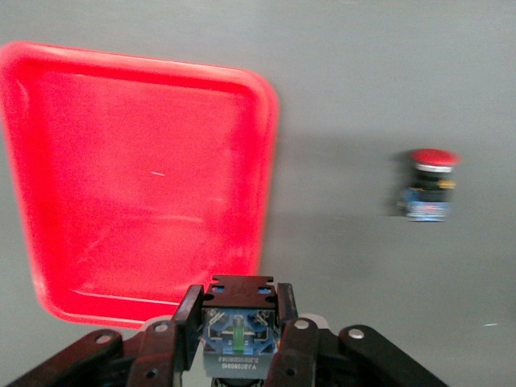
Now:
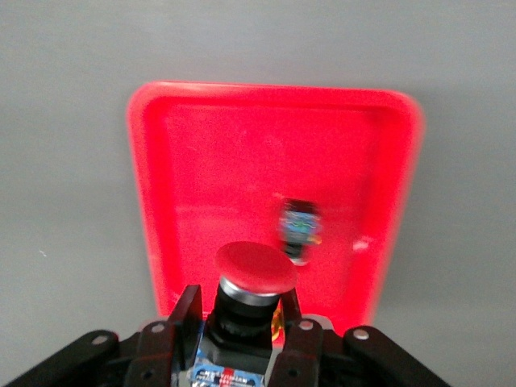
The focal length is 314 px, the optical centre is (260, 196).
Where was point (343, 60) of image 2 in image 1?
[200, 39]
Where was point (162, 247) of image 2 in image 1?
[37, 212]
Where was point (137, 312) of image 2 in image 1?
[22, 284]
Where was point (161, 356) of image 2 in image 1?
on the gripper
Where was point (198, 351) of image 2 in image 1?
moved
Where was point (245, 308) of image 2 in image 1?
moved
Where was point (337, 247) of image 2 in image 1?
[212, 226]
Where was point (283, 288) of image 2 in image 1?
moved
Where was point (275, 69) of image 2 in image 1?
[137, 43]
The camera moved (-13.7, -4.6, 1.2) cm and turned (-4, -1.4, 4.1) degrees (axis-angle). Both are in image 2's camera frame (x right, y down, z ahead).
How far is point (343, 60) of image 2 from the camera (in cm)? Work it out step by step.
Same point in image 1: (200, 39)
Lens distortion: small
With the camera's turn undone = (200, 39) rotated by (4, 1.4, -4.1) degrees = (194, 16)
Shift in x = 194 - 343 = -149 px
Pixels from centre = 194 - 260 = -66 px
Depth = (focal length · move right - pixels from centre · move ahead) / shift = (314 · (-13.7) - (-66) · 1.2) / (-149) = (-4301.8 - (-79.2)) / (-149) = -4222.6 / (-149) = 28.3 cm
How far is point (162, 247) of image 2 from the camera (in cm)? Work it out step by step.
Same point in image 1: (37, 212)
Lens distortion: small
With the camera's turn undone = (37, 212) rotated by (4, 1.4, -4.1) degrees = (50, 205)
Shift in x = 50 - 162 = -112 px
Pixels from centre = 50 - 260 = -210 px
Depth = (focal length · move right - pixels from centre · move ahead) / shift = (314 · (-13.7) - (-210) · 1.2) / (-112) = (-4301.8 - (-252)) / (-112) = -4049.8 / (-112) = 36.2 cm
